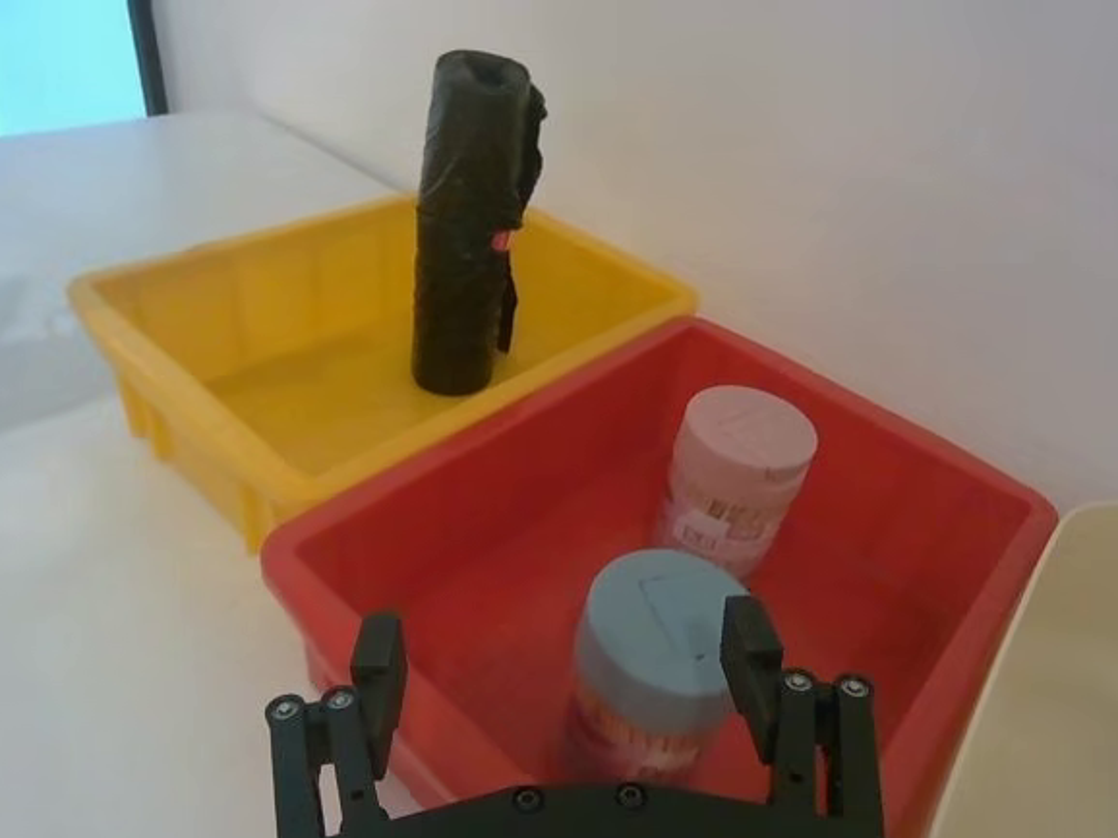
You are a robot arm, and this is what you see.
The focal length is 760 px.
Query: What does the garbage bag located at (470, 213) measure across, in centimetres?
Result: 4.7 centimetres.
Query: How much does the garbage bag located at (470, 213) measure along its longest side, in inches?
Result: 6.4 inches.
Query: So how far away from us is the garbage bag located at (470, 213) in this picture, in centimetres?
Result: 33.8 centimetres.
